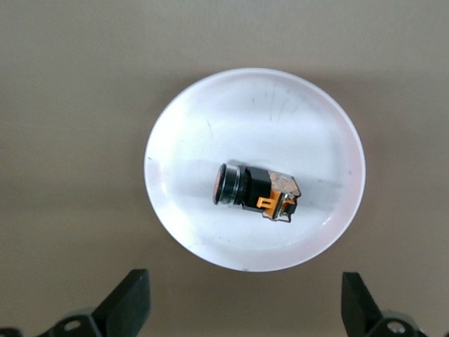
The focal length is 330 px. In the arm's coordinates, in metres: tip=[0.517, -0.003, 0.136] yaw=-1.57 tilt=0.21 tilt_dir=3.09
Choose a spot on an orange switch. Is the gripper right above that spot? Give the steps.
Orange switch: pixel (254, 189)
Going straight down, the gripper lands at: (256, 194)
Offset right in the picture ≈ -0.002 m
Offset up in the picture ≈ 0.004 m
Picture right, in the arm's axes = (cos(yaw), sin(yaw)) = (cos(-1.57), sin(-1.57)) = (0.001, -1.000)
Picture up, in the arm's axes = (-sin(yaw), cos(yaw)) = (1.000, 0.001)
Move = offset right × picture right + offset up × picture up = -0.002 × (0.001, -1.000) + 0.004 × (1.000, 0.001) = (0.004, 0.002) m
Goal = tip + move = (0.517, -0.003) + (0.004, 0.002) = (0.521, -0.001) m
Length of the move = √(0.004² + 0.002²) = 0.004 m
Lined up (within 0.02 m)? 0.004 < 0.02, so yes
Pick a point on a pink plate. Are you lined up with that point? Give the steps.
Pink plate: pixel (328, 133)
Going straight down, the gripper lands at: (256, 194)
Offset right in the picture ≈ 0.060 m
Offset up in the picture ≈ 0.042 m
Picture right, in the arm's axes = (cos(yaw), sin(yaw)) = (cos(-1.57), sin(-1.57)) = (0.001, -1.000)
Picture up, in the arm's axes = (-sin(yaw), cos(yaw)) = (1.000, 0.001)
Move = offset right × picture right + offset up × picture up = 0.060 × (0.001, -1.000) + 0.042 × (1.000, 0.001) = (0.042, -0.060) m
Goal = tip + move = (0.517, -0.003) + (0.042, -0.060) = (0.559, -0.063) m
Length of the move = √(0.042² + (-0.060)²) = 0.073 m
Lined up (within 0.02 m)? 0.073 ≥ 0.02, so no
